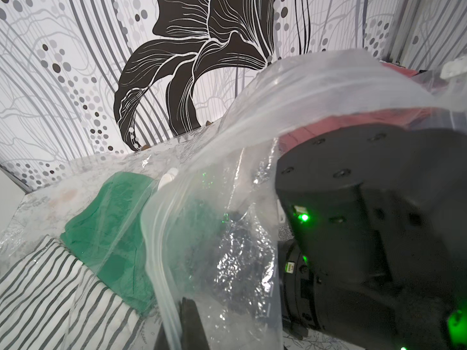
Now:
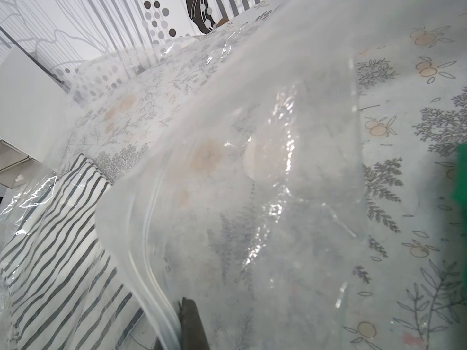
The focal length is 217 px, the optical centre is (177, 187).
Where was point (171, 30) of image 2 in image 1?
[109, 147]
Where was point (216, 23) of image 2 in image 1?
[142, 147]
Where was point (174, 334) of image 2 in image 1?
on the gripper
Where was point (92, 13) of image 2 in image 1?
[48, 131]
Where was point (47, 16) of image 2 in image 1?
[10, 128]
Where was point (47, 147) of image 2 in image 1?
out of view
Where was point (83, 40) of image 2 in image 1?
[38, 146]
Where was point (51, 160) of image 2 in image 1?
out of view
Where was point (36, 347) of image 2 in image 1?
out of view
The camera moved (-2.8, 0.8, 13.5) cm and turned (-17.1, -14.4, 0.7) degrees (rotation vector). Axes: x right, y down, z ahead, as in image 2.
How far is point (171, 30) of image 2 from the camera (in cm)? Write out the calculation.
In image 1: (109, 147)
Lens distortion: small, but non-square pixels can throw off triangulation
Depth ≈ 40.4 cm
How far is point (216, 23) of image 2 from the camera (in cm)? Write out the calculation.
In image 1: (142, 147)
Lens distortion: small, but non-square pixels can throw off triangulation
Depth ≈ 38.5 cm
